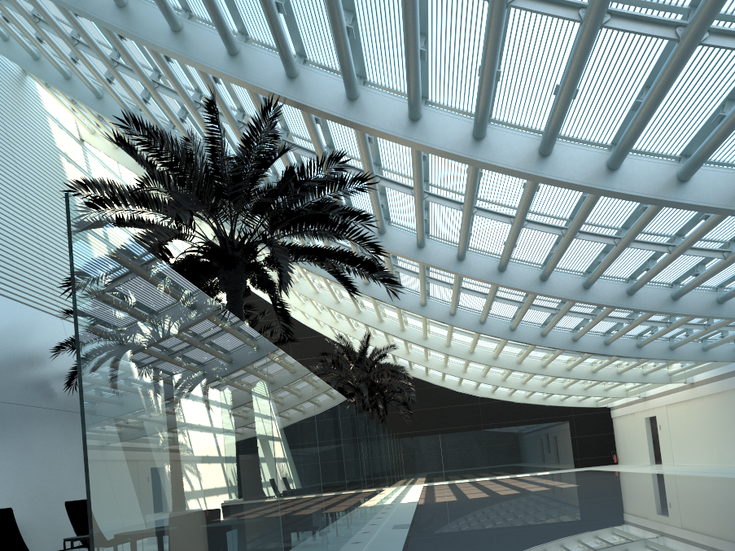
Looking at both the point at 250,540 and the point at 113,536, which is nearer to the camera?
the point at 113,536

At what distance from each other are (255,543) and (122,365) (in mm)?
2682

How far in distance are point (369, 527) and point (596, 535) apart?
5473 millimetres

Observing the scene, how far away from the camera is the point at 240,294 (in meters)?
11.0

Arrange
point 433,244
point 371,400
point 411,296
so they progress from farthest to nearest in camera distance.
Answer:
1. point 371,400
2. point 411,296
3. point 433,244

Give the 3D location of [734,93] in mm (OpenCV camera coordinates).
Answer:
(4222, -2045, 8752)

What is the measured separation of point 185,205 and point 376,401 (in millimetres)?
28987

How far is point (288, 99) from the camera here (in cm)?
1108

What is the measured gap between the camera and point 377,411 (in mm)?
38785

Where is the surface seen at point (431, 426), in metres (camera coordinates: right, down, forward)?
(3.69, 8.55, 39.77)

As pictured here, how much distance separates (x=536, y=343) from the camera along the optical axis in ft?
71.7

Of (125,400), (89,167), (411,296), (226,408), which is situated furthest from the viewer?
(89,167)

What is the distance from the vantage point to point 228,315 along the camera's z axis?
19.7 feet

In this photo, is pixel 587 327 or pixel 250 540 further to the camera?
pixel 587 327

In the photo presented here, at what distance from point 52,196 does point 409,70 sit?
1441 centimetres

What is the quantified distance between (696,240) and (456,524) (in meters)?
6.56

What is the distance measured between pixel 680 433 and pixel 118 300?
29.4 meters

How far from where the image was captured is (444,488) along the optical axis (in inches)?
1185

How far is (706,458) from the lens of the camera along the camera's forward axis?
26027 mm

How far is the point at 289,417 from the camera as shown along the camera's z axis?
7.95m

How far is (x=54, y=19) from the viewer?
1454cm

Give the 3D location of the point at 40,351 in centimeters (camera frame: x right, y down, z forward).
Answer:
(-743, 170, 1608)

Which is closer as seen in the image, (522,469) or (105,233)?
(105,233)
